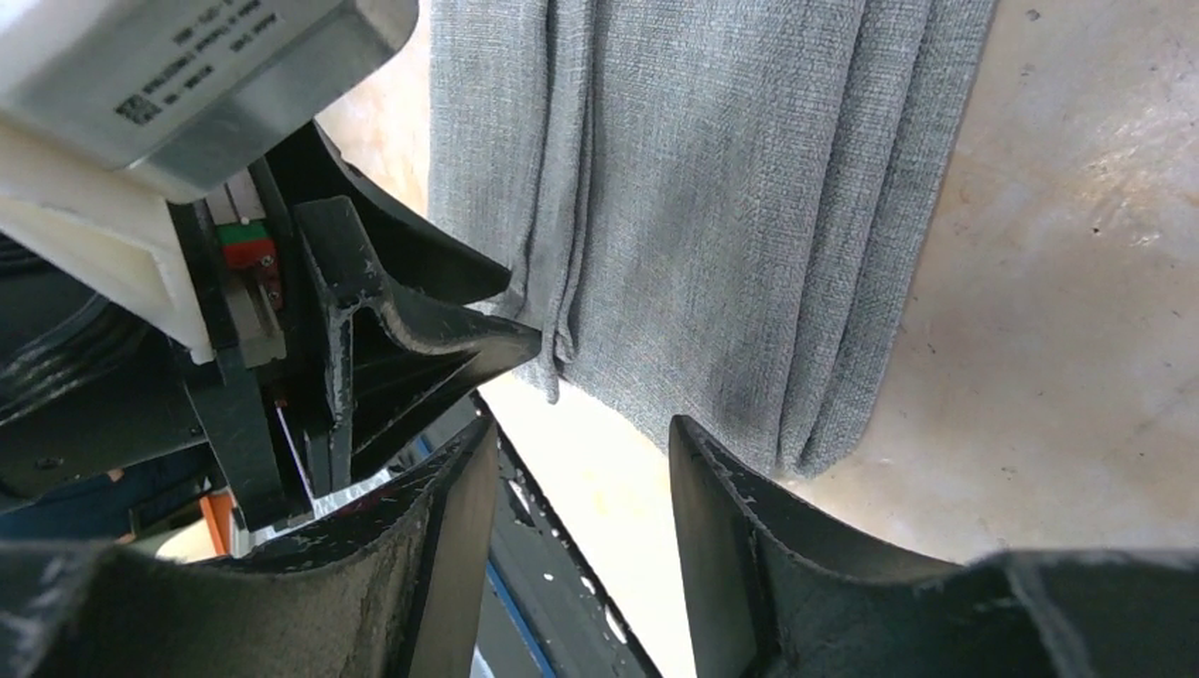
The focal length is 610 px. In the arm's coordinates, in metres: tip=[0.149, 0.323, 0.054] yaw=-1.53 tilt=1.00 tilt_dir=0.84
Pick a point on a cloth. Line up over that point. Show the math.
Cloth: at (693, 147)
Where the gripper would land: (693, 390)
Offset right in the picture ≈ -0.001 m
Offset up in the picture ≈ 0.067 m
Picture right, in the arm's axes = (cos(yaw), sin(yaw)) = (cos(-1.53), sin(-1.53)) = (0.041, -0.999)
Picture up, in the arm's axes = (-sin(yaw), cos(yaw)) = (0.999, 0.041)
Move = offset right × picture right + offset up × picture up = -0.001 × (0.041, -0.999) + 0.067 × (0.999, 0.041) = (0.067, 0.004) m
Goal = tip + move = (0.149, 0.323) + (0.067, 0.004) = (0.216, 0.327) m
Length of the move = √(0.067² + 0.004²) = 0.067 m
Already lined up (within 0.02 m)? 0.067 ≥ 0.02, so no
